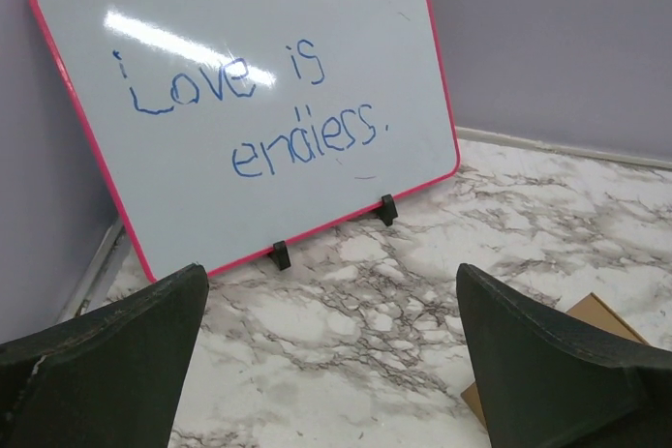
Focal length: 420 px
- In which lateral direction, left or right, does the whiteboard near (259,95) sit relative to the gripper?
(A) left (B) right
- (A) left
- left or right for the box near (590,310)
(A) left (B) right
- (B) right
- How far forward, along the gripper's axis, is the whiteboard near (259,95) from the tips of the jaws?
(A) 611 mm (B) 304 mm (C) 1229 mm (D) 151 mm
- (B) 304 mm
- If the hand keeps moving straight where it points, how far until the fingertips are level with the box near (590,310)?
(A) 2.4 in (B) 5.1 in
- (B) 5.1 in
